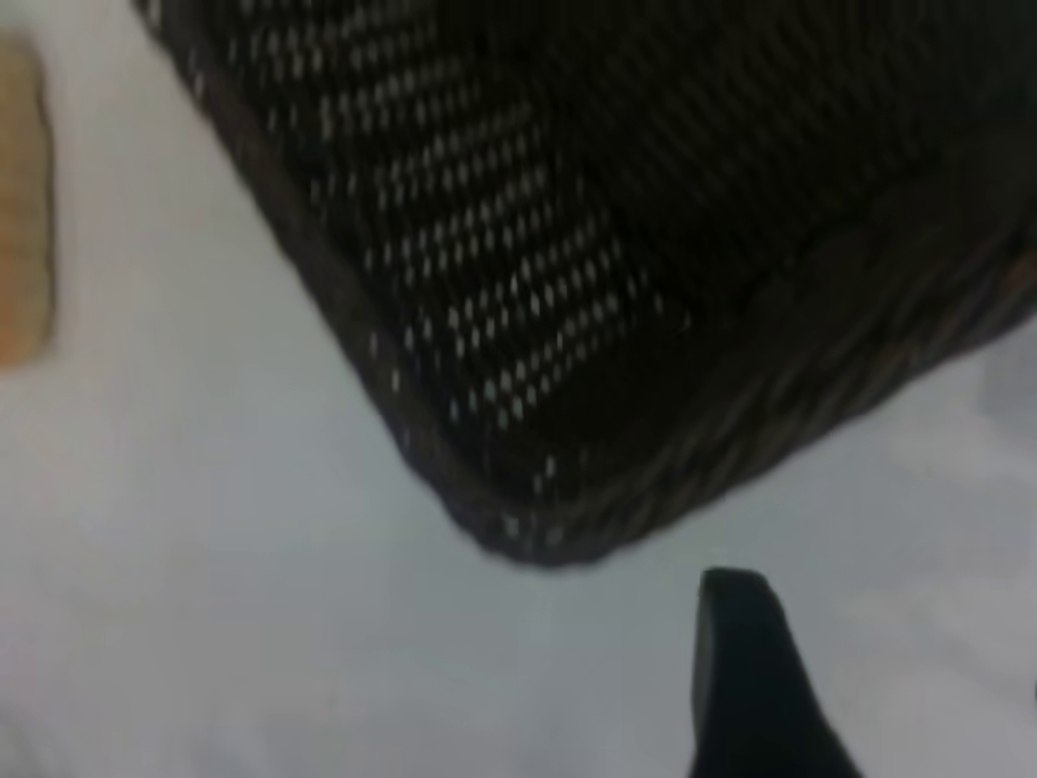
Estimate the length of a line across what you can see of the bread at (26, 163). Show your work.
Real span ≈ 14.6 cm
Endpoints: (26, 42), (26, 359)
Span in pixels = 359 − 42 = 317 px
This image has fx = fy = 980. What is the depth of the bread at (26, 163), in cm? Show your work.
Distance = focal length × real span / span in pixels = 980 × 14.6 / 317 = 45.1 cm
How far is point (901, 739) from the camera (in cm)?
28.1
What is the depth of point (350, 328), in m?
0.239
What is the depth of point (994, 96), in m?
0.234
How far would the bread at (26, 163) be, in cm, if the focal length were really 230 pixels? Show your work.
Distance = focal length × real span / span in pixels = 230 × 14.6 / 317 = 10.6 cm
